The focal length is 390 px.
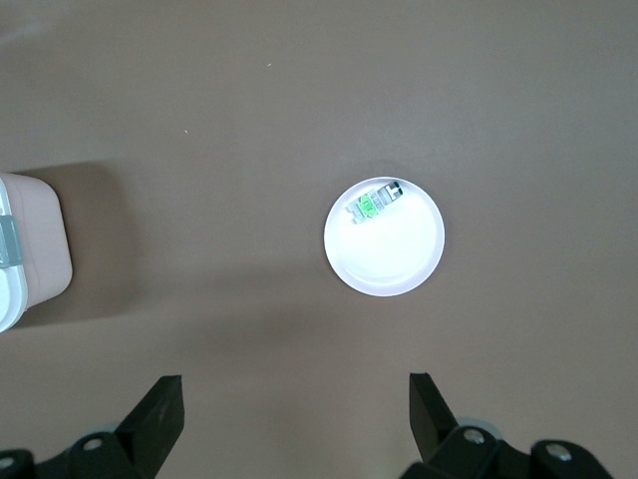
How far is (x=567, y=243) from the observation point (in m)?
0.595

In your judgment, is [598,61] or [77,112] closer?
[598,61]

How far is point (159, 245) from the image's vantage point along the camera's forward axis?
0.627 meters

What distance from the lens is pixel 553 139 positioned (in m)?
0.580

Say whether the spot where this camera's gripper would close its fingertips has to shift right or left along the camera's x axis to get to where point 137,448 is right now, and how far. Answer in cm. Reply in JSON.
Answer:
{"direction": "left", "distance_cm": 4.4}

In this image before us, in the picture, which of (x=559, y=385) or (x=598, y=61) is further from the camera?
(x=559, y=385)

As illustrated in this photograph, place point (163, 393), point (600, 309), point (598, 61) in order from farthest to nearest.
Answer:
point (600, 309)
point (598, 61)
point (163, 393)

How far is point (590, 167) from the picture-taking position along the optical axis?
58.1 centimetres

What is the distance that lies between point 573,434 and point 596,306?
21.5 cm

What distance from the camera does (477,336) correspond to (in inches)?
24.29

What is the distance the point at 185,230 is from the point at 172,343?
0.633 feet

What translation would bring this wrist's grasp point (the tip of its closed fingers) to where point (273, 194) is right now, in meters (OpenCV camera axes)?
(-0.064, -0.134, 0.446)

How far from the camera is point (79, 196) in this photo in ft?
2.048

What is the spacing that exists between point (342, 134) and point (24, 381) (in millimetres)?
687

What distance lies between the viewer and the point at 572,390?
24.35 inches

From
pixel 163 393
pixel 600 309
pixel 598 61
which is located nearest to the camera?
pixel 163 393

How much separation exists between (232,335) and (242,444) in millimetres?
193

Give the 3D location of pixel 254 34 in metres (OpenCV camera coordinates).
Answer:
(-0.102, -0.315, 0.585)

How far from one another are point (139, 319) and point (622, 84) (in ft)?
2.748

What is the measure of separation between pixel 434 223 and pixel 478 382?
0.895 ft

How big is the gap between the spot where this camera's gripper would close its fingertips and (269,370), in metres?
0.506

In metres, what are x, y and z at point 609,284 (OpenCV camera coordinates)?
(0.452, 0.069, 0.598)

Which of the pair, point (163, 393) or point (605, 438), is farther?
point (605, 438)

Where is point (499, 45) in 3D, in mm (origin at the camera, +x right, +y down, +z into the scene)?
(266, -291, 569)

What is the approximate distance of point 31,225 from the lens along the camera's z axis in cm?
54.4

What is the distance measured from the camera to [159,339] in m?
0.643

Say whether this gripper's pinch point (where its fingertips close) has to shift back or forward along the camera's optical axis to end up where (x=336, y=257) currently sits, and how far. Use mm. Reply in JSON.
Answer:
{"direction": "forward", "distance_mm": 445}
